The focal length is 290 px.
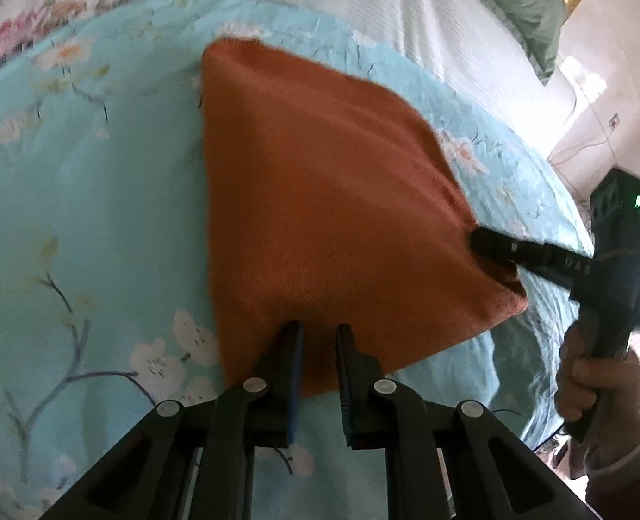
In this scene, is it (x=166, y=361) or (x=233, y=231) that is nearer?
(x=166, y=361)

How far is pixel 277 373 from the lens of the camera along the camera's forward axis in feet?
0.282

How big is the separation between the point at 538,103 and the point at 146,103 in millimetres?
960

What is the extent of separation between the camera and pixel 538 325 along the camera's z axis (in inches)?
9.01

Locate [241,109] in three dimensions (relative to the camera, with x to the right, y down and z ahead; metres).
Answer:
(-0.051, -0.097, 0.162)

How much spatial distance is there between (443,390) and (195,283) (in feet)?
0.539

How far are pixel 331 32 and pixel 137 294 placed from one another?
1.611 feet

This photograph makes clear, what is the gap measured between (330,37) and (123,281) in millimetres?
466

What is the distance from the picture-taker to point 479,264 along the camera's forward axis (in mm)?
201

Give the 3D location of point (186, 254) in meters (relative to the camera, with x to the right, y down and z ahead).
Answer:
(-0.069, -0.003, 0.138)

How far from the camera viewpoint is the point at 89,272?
10.9 centimetres

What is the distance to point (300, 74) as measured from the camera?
235 millimetres

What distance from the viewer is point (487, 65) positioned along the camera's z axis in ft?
1.590

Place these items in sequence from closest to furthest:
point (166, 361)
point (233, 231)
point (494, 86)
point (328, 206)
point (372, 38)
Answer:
point (166, 361) < point (233, 231) < point (328, 206) < point (372, 38) < point (494, 86)

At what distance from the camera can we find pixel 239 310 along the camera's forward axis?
118mm

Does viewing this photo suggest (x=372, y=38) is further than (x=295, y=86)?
Yes

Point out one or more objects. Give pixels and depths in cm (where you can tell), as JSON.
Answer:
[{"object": "light blue floral bed cover", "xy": [70, 205]}, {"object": "folded rust-orange knit garment", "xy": [325, 205], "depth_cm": 15.3}]

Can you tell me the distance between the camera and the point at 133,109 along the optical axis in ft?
0.557
